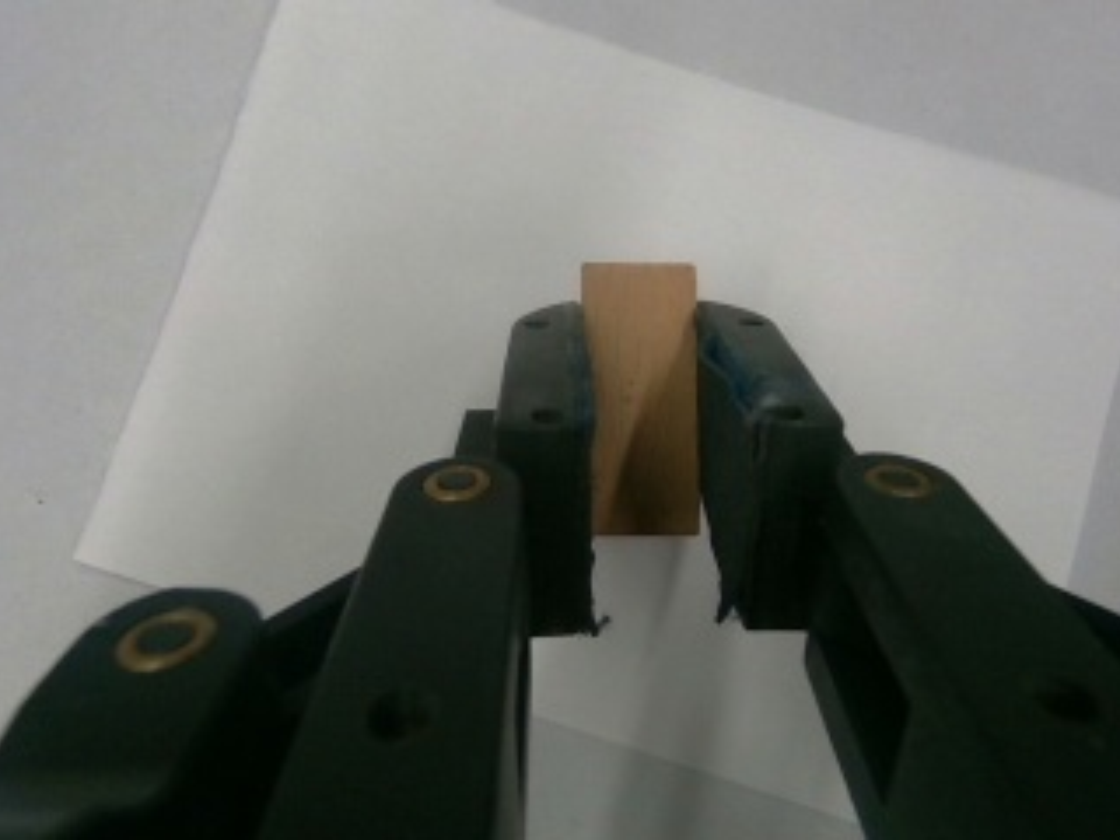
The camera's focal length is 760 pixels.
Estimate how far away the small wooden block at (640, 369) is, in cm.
10.2
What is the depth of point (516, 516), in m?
0.072
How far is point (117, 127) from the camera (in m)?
0.127
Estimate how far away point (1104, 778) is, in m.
0.047
